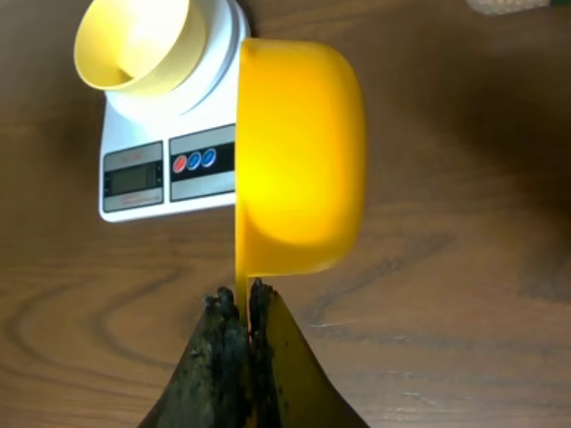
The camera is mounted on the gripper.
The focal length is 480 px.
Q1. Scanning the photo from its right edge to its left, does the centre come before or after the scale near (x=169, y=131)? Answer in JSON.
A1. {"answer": "before"}

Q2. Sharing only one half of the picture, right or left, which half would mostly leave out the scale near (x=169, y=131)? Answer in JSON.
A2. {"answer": "right"}

